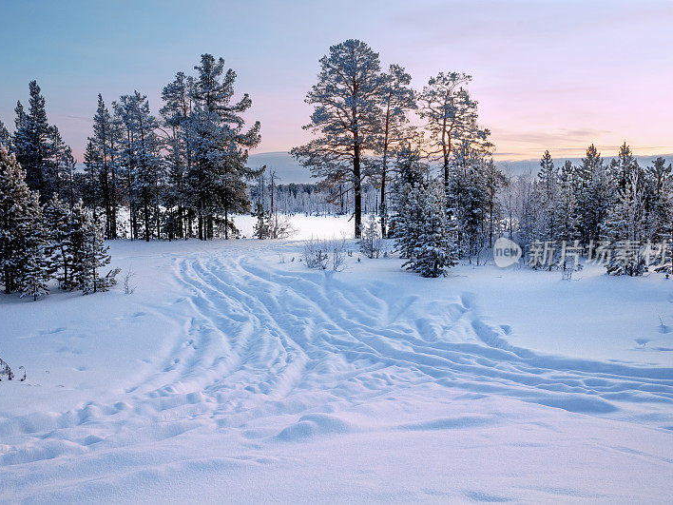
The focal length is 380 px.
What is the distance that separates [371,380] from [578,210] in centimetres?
2255

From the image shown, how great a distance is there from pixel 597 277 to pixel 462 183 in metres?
12.3

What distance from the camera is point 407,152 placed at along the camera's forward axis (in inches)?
917

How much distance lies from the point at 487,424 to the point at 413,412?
0.86 m

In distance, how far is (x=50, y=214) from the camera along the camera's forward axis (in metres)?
11.4

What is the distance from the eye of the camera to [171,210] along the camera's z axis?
112 feet

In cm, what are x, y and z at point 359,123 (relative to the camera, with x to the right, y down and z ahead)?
(149, -841, 2486)

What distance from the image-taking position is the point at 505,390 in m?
5.14

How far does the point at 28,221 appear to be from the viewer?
37.0 ft

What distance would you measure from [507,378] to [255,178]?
1080 inches

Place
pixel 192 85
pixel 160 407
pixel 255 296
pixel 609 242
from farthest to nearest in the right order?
1. pixel 192 85
2. pixel 609 242
3. pixel 255 296
4. pixel 160 407

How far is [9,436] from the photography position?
404cm

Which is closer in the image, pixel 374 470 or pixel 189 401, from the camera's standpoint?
pixel 374 470

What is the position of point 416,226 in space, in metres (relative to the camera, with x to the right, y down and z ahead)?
(2.86, -0.92, 13.74)

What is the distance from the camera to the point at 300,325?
8.78m

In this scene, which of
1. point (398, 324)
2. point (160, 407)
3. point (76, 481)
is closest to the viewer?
point (76, 481)

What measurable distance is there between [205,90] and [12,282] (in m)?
20.9

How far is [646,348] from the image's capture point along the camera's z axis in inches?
257

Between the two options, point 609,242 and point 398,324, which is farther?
point 609,242

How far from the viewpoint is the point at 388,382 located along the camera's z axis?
5.70 m

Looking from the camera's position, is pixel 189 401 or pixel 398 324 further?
pixel 398 324

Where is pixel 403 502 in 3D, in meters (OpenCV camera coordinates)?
(0.43, 1.60, 2.45)

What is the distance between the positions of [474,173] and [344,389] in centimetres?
2058
